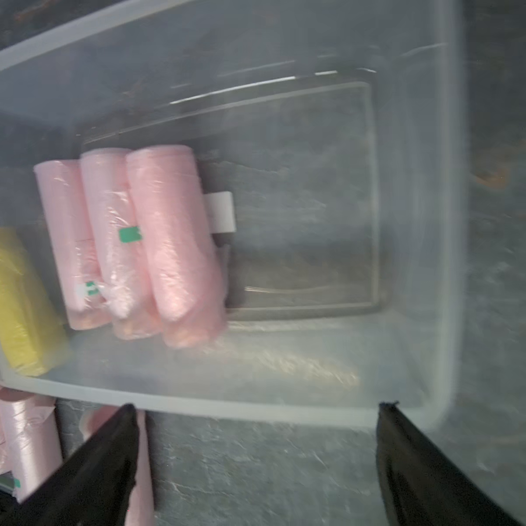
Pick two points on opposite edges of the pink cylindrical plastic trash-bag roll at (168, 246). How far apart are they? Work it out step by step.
Real size ~ 4.8 cm
Edges: (146, 252), (211, 237)
Size in pixels = sqrt((211 - 146)**2 + (252 - 237)**2) = 67 px
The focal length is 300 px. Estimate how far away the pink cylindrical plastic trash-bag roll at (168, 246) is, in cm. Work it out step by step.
Depth = focal length * real size / size in pixels = 300 * 4.8 / 67 = 21.5 cm
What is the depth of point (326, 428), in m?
0.250
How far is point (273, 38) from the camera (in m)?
0.208
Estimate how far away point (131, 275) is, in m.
0.220
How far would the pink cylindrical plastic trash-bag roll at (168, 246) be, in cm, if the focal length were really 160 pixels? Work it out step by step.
Depth = focal length * real size / size in pixels = 160 * 4.8 / 67 = 11.5 cm
